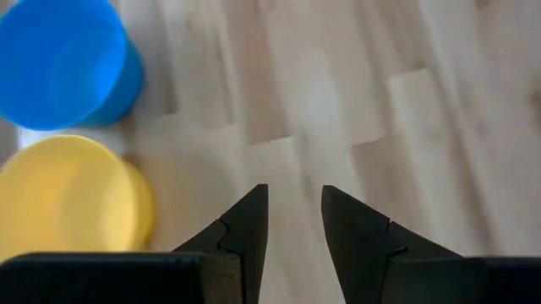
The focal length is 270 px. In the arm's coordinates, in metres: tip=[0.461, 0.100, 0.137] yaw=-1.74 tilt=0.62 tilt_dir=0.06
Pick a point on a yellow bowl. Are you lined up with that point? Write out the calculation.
Yellow bowl: pixel (76, 198)
Going straight down, the gripper lands at: (309, 213)
Error right in the image ≈ -0.204 m
Error up in the image ≈ 0.015 m
Image right, in the arm's axes = (cos(yaw), sin(yaw)) = (cos(-1.74), sin(-1.74)) = (-0.168, -0.986)
Image up, in the arm's axes = (-sin(yaw), cos(yaw)) = (0.986, -0.168)
Move = error right × image right + error up × image up = -0.204 × (-0.168, -0.986) + 0.015 × (0.986, -0.168) = (0.049, 0.199) m
Goal = tip + move = (0.461, 0.100) + (0.049, 0.199) = (0.510, 0.299) m
Distance to move = √(0.049² + 0.199²) = 0.205 m
Lined up (within 0.02 m)? 0.205 ≥ 0.02, so no
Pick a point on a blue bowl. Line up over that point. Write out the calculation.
Blue bowl: pixel (72, 67)
Going straight down, the gripper lands at: (309, 213)
Error right in the image ≈ -0.218 m
Error up in the image ≈ 0.136 m
Image right, in the arm's axes = (cos(yaw), sin(yaw)) = (cos(-1.74), sin(-1.74)) = (-0.168, -0.986)
Image up, in the arm's axes = (-sin(yaw), cos(yaw)) = (0.986, -0.168)
Move = error right × image right + error up × image up = -0.218 × (-0.168, -0.986) + 0.136 × (0.986, -0.168) = (0.171, 0.192) m
Goal = tip + move = (0.461, 0.100) + (0.171, 0.192) = (0.632, 0.292) m
Distance to move = √(0.171² + 0.192²) = 0.257 m
Already lined up (within 0.02 m)? 0.257 ≥ 0.02, so no
